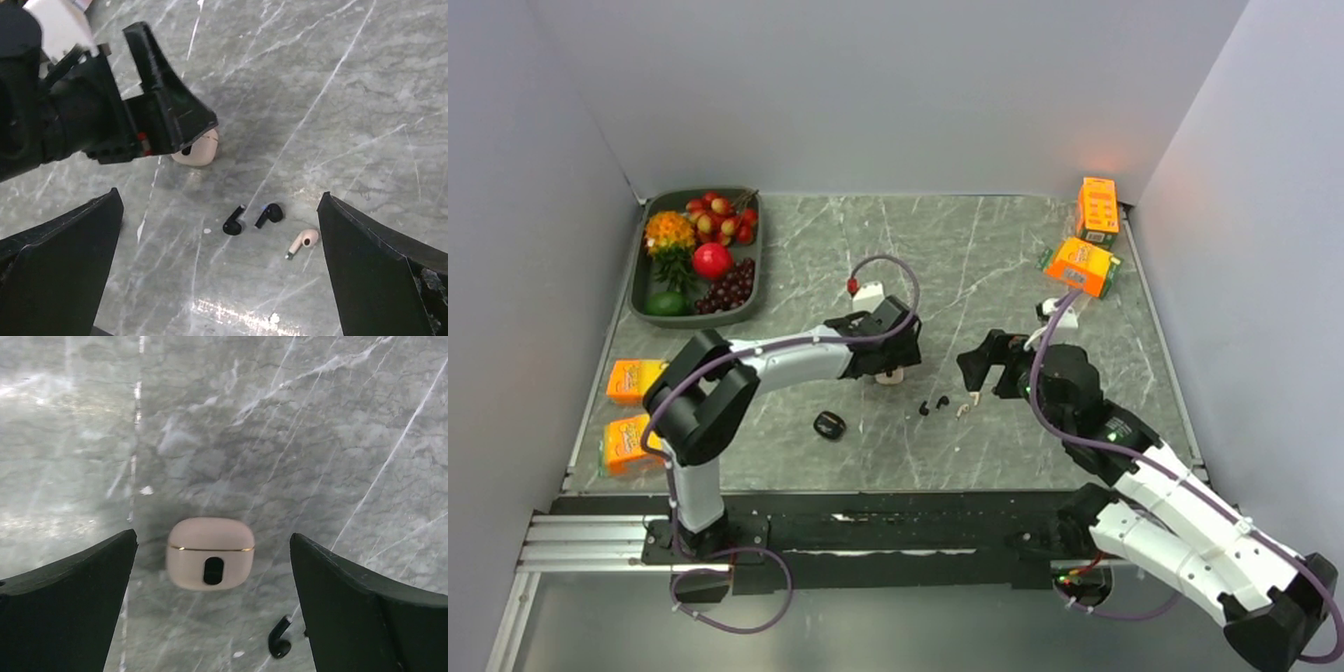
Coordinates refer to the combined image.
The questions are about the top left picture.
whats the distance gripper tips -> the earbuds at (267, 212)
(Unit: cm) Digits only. 18.7
